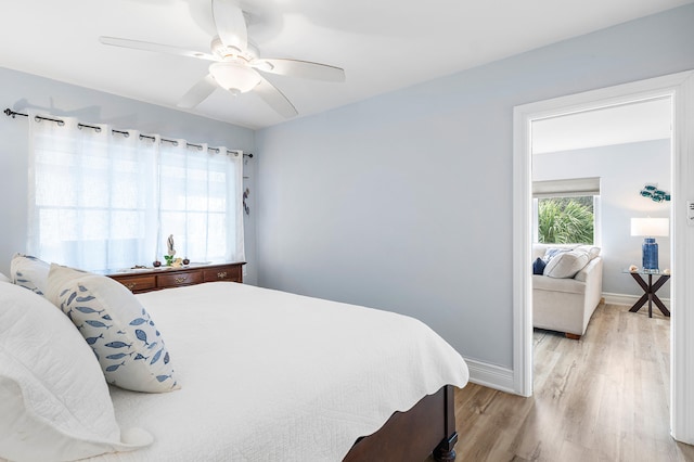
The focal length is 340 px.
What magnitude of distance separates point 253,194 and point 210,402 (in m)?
3.61

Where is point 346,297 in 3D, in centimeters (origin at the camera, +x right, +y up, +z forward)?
(-1, -68, 354)

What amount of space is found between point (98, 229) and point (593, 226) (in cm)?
683

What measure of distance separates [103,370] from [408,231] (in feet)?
7.98

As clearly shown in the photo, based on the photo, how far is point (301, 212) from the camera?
12.8ft

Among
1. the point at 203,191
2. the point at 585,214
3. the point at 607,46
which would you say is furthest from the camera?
the point at 585,214

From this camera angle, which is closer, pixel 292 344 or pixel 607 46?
pixel 292 344

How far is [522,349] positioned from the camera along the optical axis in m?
2.44

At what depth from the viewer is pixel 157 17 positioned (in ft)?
6.54

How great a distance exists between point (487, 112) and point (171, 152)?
9.87ft

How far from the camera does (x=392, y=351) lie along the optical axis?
1462 millimetres

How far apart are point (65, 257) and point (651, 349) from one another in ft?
17.4

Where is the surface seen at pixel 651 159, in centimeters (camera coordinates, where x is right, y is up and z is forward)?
(440, 103, 498)

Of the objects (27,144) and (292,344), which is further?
(27,144)

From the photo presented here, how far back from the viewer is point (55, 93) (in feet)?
9.38

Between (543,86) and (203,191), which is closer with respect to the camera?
(543,86)

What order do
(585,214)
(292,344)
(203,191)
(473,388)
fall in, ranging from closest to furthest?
(292,344)
(473,388)
(203,191)
(585,214)

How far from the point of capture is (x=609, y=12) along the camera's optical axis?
6.51ft

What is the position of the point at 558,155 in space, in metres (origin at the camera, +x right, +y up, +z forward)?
(3.56, 1.27, 5.80)

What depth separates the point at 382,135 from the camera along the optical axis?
321 centimetres

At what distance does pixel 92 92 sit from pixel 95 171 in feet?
2.31

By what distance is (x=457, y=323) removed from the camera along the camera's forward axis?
2775mm

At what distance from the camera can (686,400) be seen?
1.90 m
